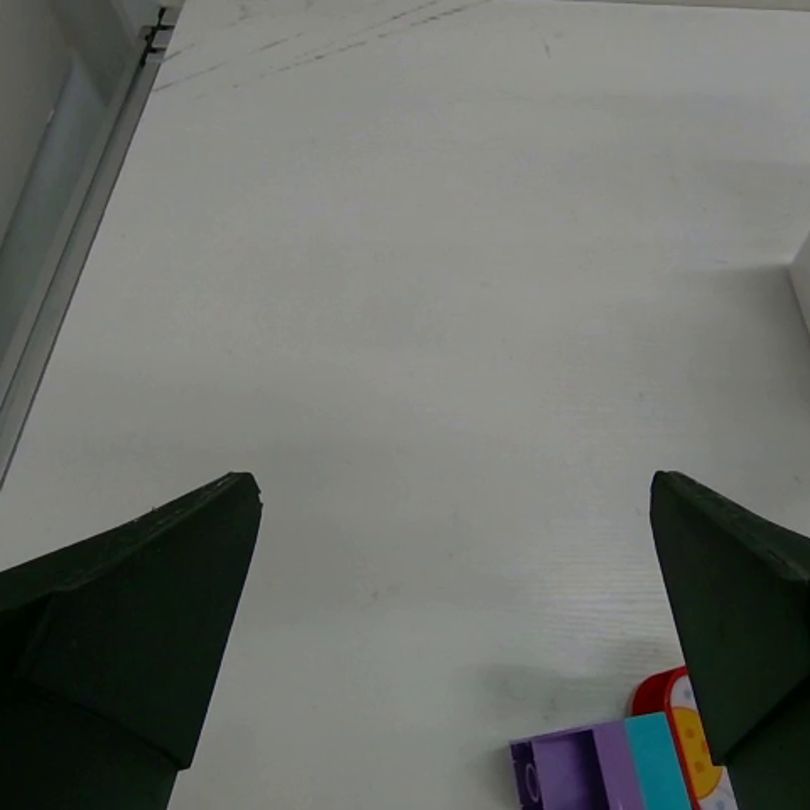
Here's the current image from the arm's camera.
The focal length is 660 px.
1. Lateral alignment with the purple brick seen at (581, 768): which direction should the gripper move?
Right.
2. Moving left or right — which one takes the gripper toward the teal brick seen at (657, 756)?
Right.
